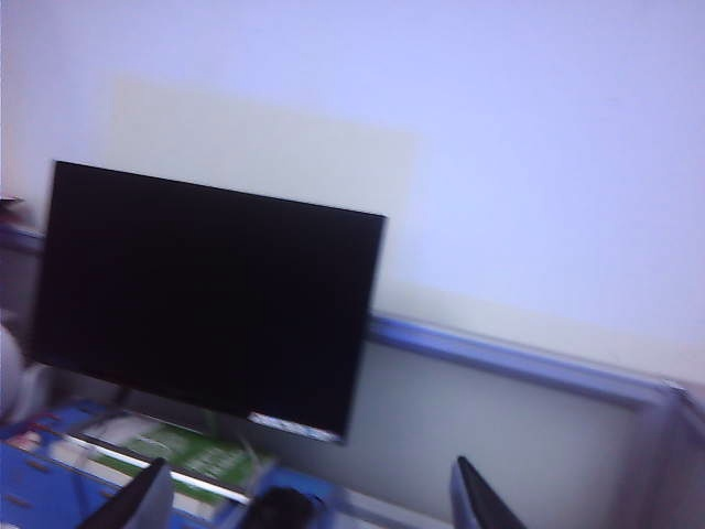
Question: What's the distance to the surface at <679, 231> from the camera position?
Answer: The depth is 0.683 m.

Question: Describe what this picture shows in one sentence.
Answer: A slightly blurry, tilted view shows a large black screen in front of a pale wall and a grey partition, with green and white items on a blue surface below it and dark gripper fingers at the bottom edge.

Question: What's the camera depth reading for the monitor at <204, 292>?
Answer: It's about 0.727 m away.

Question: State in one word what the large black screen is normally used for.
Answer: Viewing

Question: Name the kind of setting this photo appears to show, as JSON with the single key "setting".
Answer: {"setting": "indoor desk or workstation"}

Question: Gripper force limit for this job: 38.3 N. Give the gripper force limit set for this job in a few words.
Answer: 38.3 N

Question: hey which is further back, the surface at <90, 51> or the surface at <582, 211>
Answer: My answer is the surface at <90, 51>.

